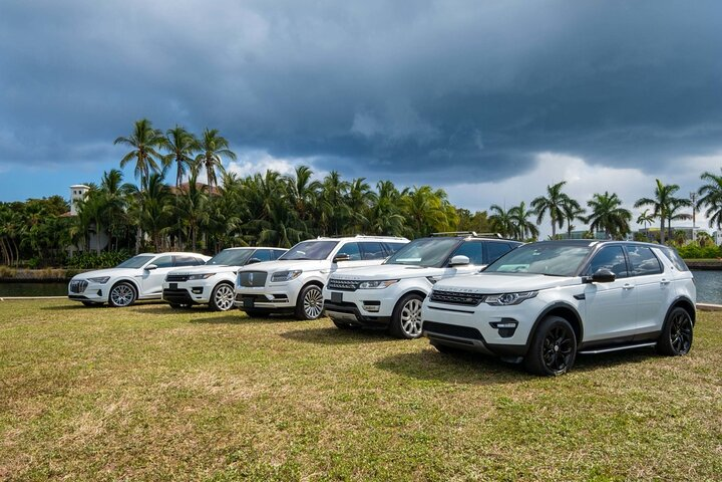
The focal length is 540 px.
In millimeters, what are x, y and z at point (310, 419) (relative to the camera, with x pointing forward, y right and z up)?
(4637, -432, -1520)

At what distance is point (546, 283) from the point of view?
20.5 ft

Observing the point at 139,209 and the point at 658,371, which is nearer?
the point at 658,371

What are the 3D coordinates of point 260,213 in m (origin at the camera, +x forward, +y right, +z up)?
(47.62, -8.84, 2.42)

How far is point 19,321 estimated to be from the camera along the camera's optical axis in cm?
1122

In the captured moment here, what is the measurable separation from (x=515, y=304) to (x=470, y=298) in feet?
1.69

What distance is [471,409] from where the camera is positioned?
489 cm

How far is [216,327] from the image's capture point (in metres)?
10.1

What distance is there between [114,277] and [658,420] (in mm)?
13858

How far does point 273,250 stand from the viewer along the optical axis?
48.6 feet

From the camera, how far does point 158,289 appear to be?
15750 millimetres

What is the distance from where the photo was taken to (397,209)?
5562cm

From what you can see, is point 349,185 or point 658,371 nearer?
point 658,371

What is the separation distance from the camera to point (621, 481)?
3.53 meters

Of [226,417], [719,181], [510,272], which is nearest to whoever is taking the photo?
[226,417]

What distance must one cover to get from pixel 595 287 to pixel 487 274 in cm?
134

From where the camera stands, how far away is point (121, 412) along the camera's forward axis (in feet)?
16.0

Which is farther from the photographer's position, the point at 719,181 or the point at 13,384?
the point at 719,181

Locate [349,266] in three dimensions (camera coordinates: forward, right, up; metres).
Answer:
(11.41, -0.24, -0.54)

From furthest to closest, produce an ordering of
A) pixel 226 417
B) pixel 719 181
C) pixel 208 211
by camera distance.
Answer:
1. pixel 719 181
2. pixel 208 211
3. pixel 226 417

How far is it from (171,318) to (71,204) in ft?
216

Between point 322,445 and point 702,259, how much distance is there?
7316 centimetres

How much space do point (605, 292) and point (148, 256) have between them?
13.4m
